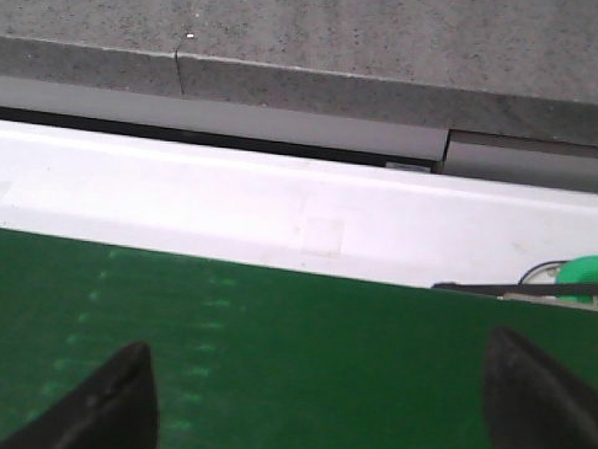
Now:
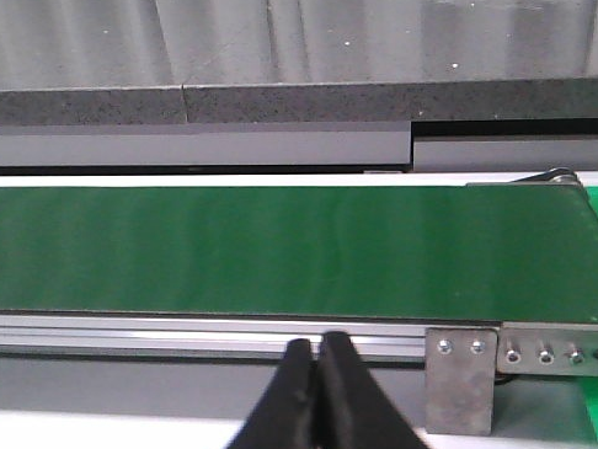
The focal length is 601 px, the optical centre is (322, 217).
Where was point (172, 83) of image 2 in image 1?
[163, 47]
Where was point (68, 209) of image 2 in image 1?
[37, 278]
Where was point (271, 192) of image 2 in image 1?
[278, 278]
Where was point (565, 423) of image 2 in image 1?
out of view
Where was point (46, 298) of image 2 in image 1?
out of view
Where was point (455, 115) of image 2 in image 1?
[507, 129]
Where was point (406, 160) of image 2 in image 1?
[437, 157]
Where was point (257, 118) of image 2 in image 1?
[267, 101]
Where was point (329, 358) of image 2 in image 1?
on the gripper
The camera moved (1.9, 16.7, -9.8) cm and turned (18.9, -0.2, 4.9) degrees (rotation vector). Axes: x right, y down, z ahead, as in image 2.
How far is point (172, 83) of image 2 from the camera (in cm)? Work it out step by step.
Match in image 1: (163, 47)
Lens distortion: small
Without the rotation = (163, 47) rotated by (-18.9, 0.2, -4.9) degrees = (165, 263)
Disparity in y = 263 − 83 = 180 px
Pixels from centre = 263 − 217 = 46 px
Depth = (focal length × move down − pixels from centre × move ahead) ÷ disparity = (601 × 16.7 − 46 × (-9.8)) ÷ 180 = (10036.7 − (-450.8)) ÷ 180 = 10487.5 ÷ 180 = 58.3 cm
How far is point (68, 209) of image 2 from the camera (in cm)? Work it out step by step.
Match in image 1: (37, 278)
Lens distortion: small
Without the rotation = (37, 278) rotated by (-18.9, 0.2, -4.9) degrees = (26, 521)
Disparity in y = 521 − 209 = 312 px
Pixels from centre = 521 − 217 = 304 px
Depth = (focal length × move down − pixels from centre × move ahead) ÷ disparity = (601 × 16.7 − 304 × (-9.8)) ÷ 312 = (10036.7 − (-2979.2)) ÷ 312 = 13015.9 ÷ 312 = 41.7 cm
